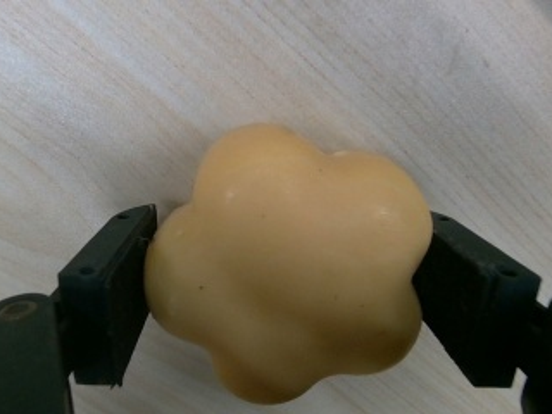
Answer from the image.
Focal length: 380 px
distance from camera to point x=451, y=50?

Point x=451, y=50 sits about 0.101 m away.

If you stretched a string from point x=451, y=176 straight to the wooden table at pixel x=11, y=111, how long would it be? Write "null" for anything that's not in the picture.

Looks like 0.122 m.

Point x=106, y=154 — depth?

Close to 0.098 m.

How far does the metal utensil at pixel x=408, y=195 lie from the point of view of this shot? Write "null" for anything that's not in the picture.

null

